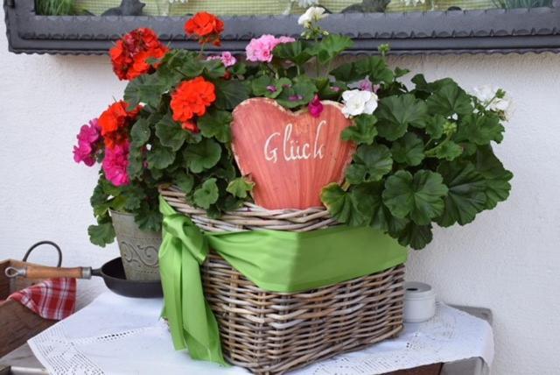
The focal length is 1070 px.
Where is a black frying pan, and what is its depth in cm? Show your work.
Pixel: (105, 272)
Opposite edges: (7, 268), (161, 289)
Apparent size = √((161 - 7)² + (289 - 268)²) = 155 px
Physical size ≈ 27.7 cm
Depth = focal length · physical size / apparent size = 1070 · 27.7 / 155 = 191.2 cm
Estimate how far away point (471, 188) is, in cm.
159.9
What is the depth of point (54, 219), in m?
2.177
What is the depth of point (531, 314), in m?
1.925
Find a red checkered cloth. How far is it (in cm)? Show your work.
Pixel: (49, 298)
Opposite edges: (8, 299), (75, 297)
Apparent size = √((75 - 8)² + (299 - 297)²) = 67 px
Physical size ≈ 12.5 cm
Depth = focal length · physical size / apparent size = 1070 · 12.5 / 67 = 199.6 cm
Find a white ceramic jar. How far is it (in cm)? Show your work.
Pixel: (418, 302)
Opposite edges: (418, 282), (418, 322)
Apparent size = 322 - 282 = 40 px
Physical size ≈ 6.8 cm
Depth = focal length · physical size / apparent size = 1070 · 6.8 / 40 = 181.9 cm
